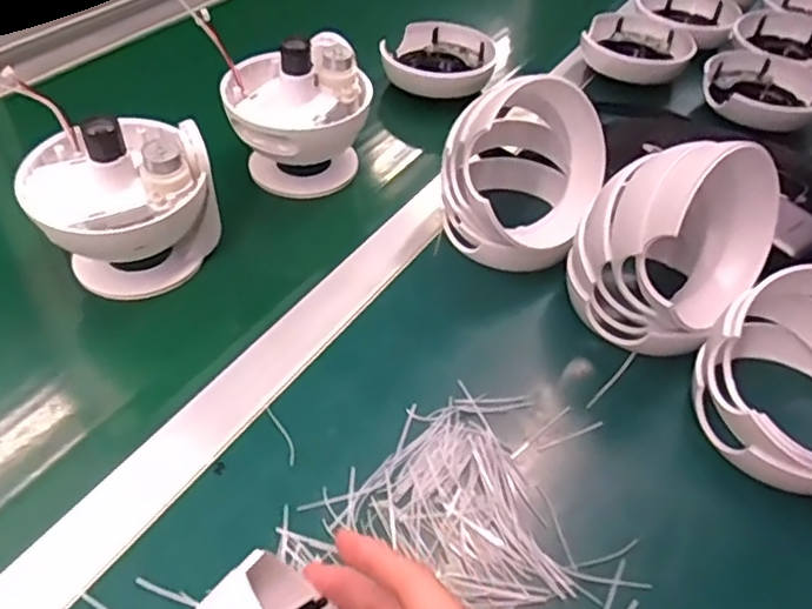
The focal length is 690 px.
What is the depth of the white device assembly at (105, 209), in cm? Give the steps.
Edge pixels: (16, 200), (218, 200)
Physical span ≈ 14.0 cm
Apparent span = 218 − 16 = 202 px
Depth = focal length × physical span / apparent span = 690 × 14.0 / 202 = 47.8 cm
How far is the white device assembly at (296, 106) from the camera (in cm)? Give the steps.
Edge pixels: (296, 36), (296, 199)
Physical span ≈ 13.4 cm
Apparent span = 199 − 36 = 163 px
Depth = focal length × physical span / apparent span = 690 × 13.4 / 163 = 56.7 cm
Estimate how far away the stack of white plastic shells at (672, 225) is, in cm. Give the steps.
Edge pixels: (674, 146), (672, 356)
Physical span ≈ 13.7 cm
Apparent span = √((674 − 672)² + (356 − 146)²) = 210 px
Depth = focal length × physical span / apparent span = 690 × 13.7 / 210 = 45.0 cm
